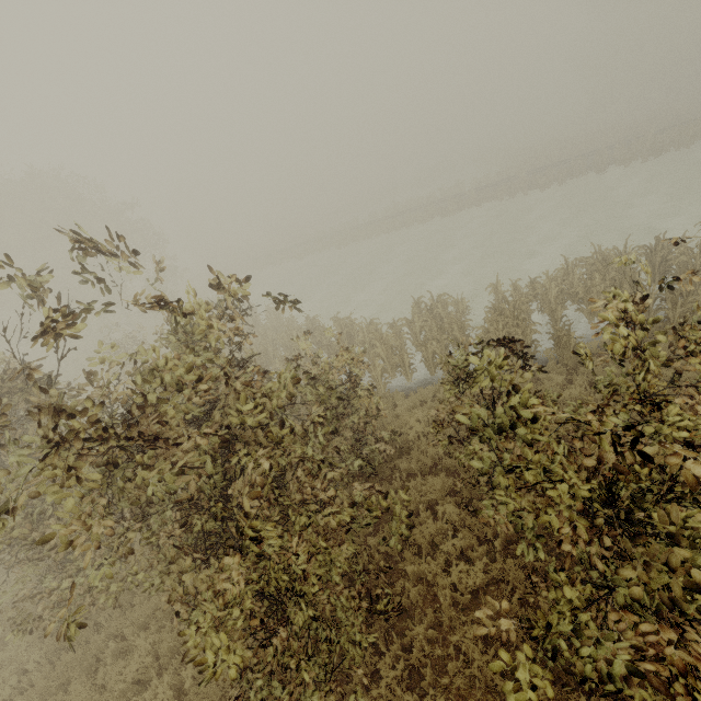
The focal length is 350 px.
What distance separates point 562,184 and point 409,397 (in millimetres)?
28326

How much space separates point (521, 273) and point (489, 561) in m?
16.1

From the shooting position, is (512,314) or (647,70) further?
(647,70)

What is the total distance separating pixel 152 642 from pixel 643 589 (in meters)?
9.06

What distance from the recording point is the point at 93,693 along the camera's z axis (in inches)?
257

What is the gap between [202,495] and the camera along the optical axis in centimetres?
491

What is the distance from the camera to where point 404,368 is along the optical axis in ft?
40.5

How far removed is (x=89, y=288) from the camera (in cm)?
2730

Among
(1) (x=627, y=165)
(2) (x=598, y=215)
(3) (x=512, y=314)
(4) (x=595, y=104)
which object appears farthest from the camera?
(4) (x=595, y=104)

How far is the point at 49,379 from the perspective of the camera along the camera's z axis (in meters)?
3.54

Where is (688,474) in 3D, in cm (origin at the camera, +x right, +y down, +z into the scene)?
(157, 58, 163)

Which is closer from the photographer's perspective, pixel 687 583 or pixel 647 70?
pixel 687 583

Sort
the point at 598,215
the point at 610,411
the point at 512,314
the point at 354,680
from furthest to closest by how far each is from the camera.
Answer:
the point at 598,215 > the point at 512,314 > the point at 354,680 > the point at 610,411

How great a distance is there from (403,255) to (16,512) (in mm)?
29427

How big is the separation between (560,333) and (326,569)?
9176 millimetres

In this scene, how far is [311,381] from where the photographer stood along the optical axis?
800 centimetres

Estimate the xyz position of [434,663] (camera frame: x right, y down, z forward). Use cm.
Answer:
(135, 504, 565)

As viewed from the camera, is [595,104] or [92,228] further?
[595,104]
